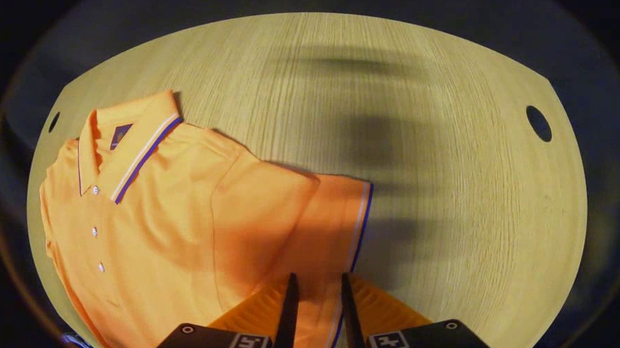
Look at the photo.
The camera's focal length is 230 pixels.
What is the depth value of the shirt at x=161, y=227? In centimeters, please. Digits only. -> 13.9
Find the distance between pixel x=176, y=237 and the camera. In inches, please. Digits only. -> 5.4
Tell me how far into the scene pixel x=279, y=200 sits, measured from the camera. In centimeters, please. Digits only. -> 14.4
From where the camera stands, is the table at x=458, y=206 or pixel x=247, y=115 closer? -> table at x=458, y=206
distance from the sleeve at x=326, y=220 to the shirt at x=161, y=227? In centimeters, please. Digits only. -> 12.7
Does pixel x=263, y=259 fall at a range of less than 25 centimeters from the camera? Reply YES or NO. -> YES
